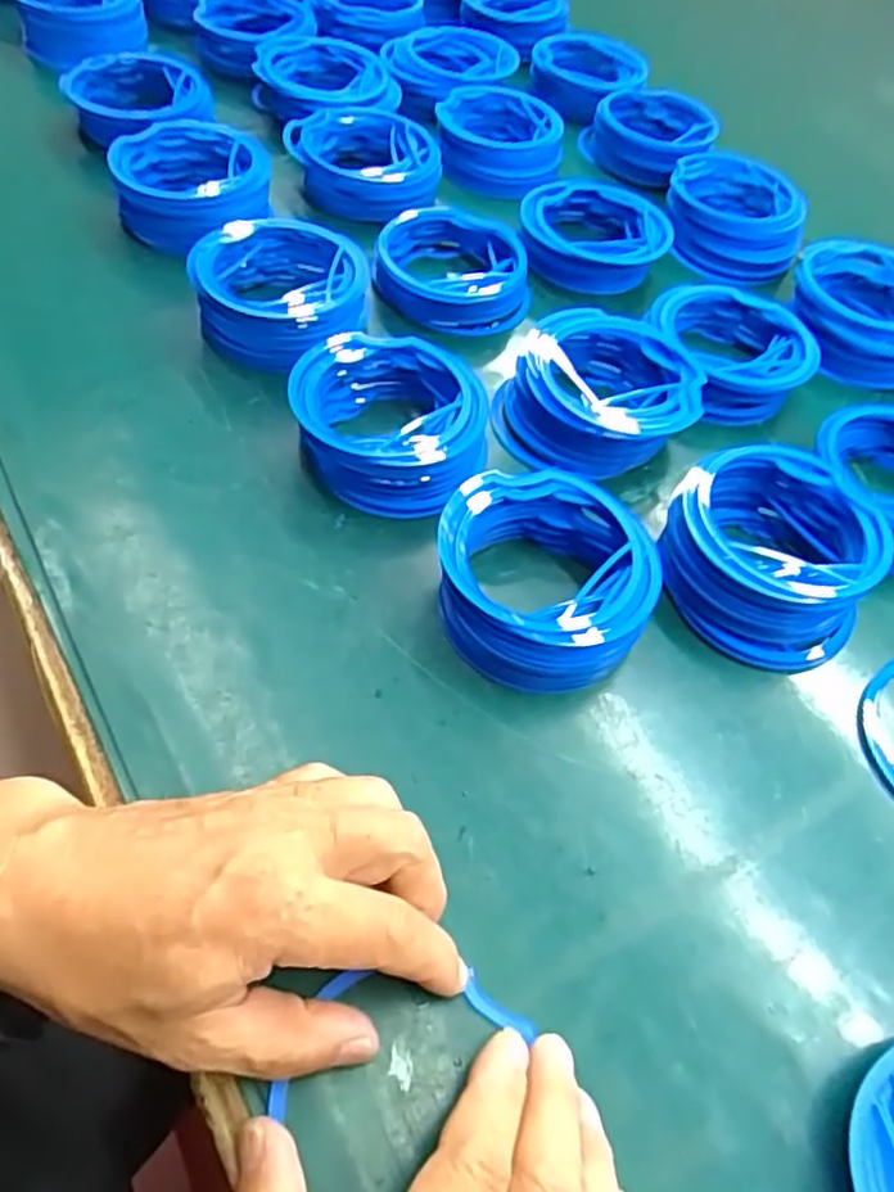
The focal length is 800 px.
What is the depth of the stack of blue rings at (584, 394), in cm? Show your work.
Edges: (491, 404), (702, 404)
True span ≈ 12.1 cm
Apparent span = 702 − 491 = 211 px
Depth = focal length × true span ÷ apparent span = 800 × 12.1 ÷ 211 = 45.9 cm
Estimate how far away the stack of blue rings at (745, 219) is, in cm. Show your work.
Edges: (667, 211), (807, 211)
True span ≈ 10.3 cm
Apparent span = 807 − 667 = 140 px
Depth = focal length × true span ÷ apparent span = 800 × 10.3 ÷ 140 = 58.9 cm
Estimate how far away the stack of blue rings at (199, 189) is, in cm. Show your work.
Edges: (109, 173), (270, 173)
True span ≈ 10.7 cm
Apparent span = 270 − 109 = 161 px
Depth = focal length × true span ÷ apparent span = 800 × 10.7 ÷ 161 = 53.2 cm
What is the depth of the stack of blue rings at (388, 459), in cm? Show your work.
Edges: (290, 411), (489, 411)
True span ≈ 10.5 cm
Apparent span = 489 − 290 = 199 px
Depth = focal length × true span ÷ apparent span = 800 × 10.5 ÷ 199 = 42.2 cm
